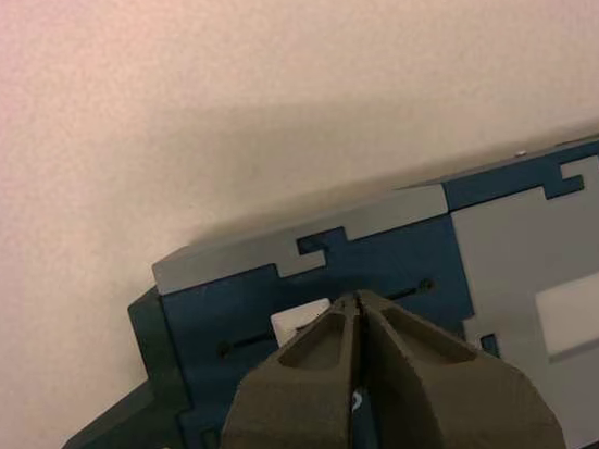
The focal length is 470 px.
Which one is farther, camera-wise: the spot at (x=516, y=261) or the spot at (x=327, y=125)?
=> spot at (x=327, y=125)
So which is further, the spot at (x=265, y=78) or the spot at (x=447, y=384)?
=> spot at (x=265, y=78)
So is the spot at (x=262, y=82) further from the camera than 100 mm, would you say? Answer yes or no.
=> Yes
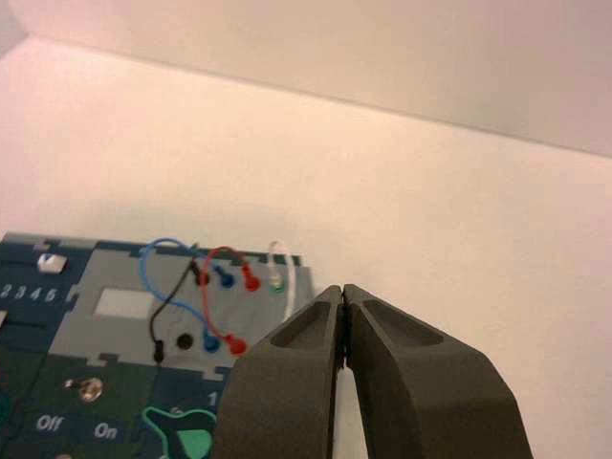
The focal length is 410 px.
Which one is farther, camera-wise: the spot at (x=556, y=261) or the spot at (x=9, y=111)?
=> spot at (x=9, y=111)
So which is further, the spot at (x=245, y=440) or the spot at (x=125, y=319)?
=> spot at (x=125, y=319)
So is the spot at (x=119, y=130) further from the camera than 1000 mm, would you say? Answer yes or no.
=> No
